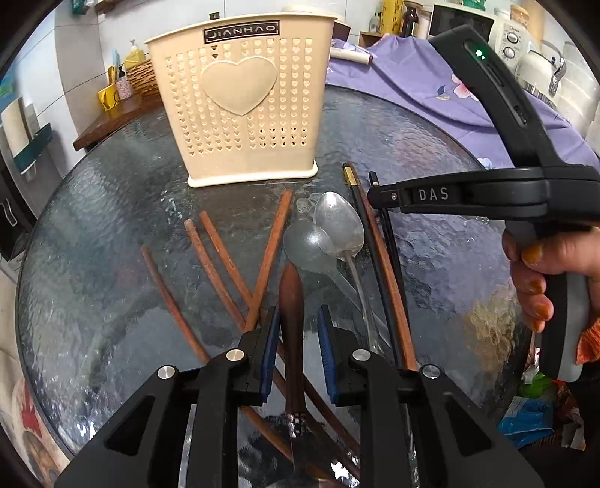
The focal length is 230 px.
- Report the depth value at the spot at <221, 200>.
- It's roughly 199mm from the lens.
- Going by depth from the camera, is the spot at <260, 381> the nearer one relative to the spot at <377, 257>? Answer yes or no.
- Yes
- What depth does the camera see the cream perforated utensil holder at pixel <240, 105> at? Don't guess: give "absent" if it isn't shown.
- Around 147mm.
